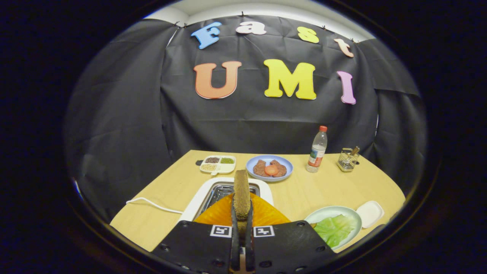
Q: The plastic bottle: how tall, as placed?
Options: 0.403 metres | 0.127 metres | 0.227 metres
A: 0.227 metres
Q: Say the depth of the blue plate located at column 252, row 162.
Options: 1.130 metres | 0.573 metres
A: 0.573 metres
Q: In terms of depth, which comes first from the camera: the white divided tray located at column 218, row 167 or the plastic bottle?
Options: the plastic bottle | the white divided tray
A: the plastic bottle
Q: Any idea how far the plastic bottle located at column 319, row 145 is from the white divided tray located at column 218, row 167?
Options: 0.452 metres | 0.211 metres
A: 0.452 metres
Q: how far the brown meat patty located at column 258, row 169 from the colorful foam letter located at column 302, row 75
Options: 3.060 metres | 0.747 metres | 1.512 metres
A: 0.747 metres
